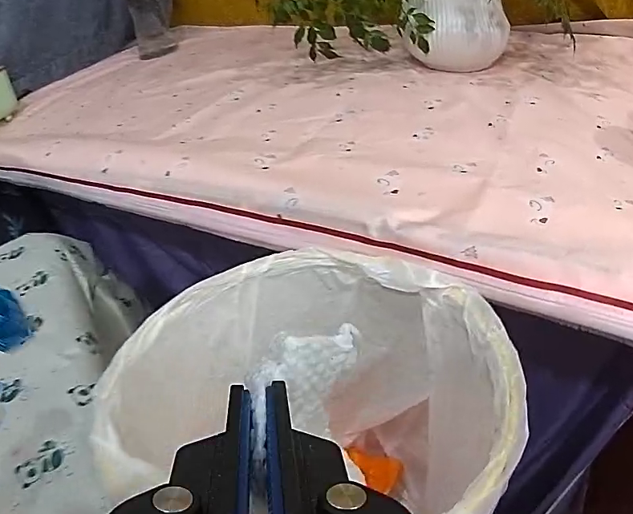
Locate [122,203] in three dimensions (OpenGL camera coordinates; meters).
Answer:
(-0.199, 0.057, -0.484)

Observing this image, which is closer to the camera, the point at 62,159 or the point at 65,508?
the point at 65,508

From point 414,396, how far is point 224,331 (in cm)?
15.6

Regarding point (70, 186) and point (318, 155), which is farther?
point (70, 186)

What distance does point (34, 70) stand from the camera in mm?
1025

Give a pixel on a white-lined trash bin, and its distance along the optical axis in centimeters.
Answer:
[488, 348], 28.0 centimeters

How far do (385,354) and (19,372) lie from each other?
285 mm

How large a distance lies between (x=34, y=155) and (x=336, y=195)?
0.453 m

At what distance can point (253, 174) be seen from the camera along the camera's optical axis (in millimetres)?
424

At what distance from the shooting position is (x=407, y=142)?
0.471m

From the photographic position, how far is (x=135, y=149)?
511 mm

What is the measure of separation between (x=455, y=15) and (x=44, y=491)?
2.165ft

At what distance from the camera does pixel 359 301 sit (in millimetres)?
371

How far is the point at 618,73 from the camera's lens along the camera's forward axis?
1.937ft

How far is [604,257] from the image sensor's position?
0.930ft

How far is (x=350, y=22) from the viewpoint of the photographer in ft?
2.038

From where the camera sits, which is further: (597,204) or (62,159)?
(62,159)

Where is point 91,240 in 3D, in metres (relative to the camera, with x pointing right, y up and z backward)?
(-0.415, 0.034, -0.860)
